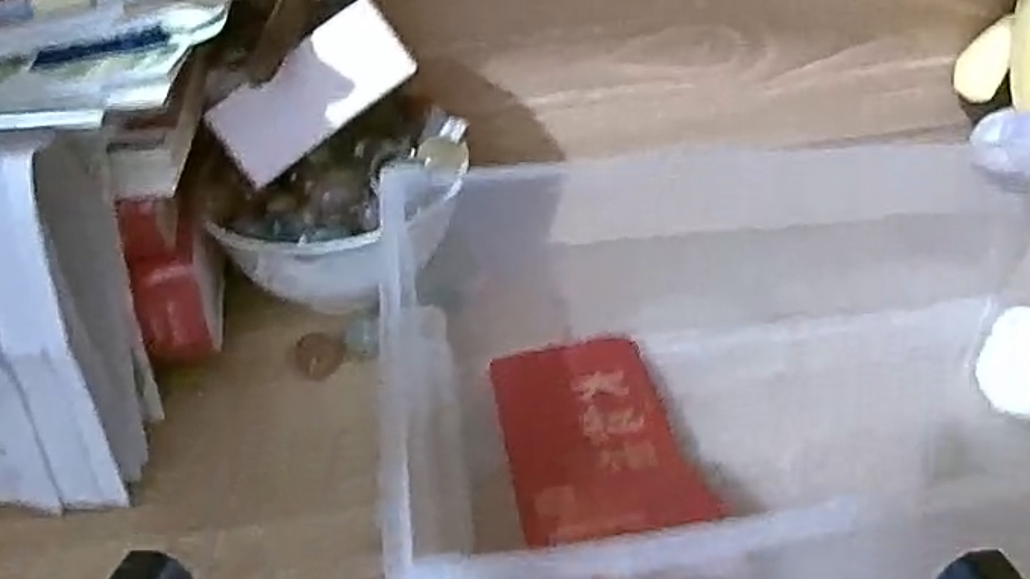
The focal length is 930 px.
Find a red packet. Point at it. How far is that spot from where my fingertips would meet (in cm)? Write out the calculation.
Where the fingertips would meet: pixel (563, 543), depth ≈ 13.1 cm
Red packet: pixel (589, 438), depth ≈ 29.8 cm
Forward = object depth − fingertip depth = 29.8 − 13.1 = 16.7 cm
Right of the fingertips ≈ 0.8 cm
Down from the fingertips ≈ 0.9 cm
Total distance = √(forward² + right² + down²) = √(16.7² + 0.8² + 0.9²) = 16.7 cm
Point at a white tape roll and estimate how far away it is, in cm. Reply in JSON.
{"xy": [1026, 363], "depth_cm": 30.6}
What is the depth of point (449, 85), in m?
0.405
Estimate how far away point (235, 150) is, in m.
0.311
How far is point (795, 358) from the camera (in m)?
0.346
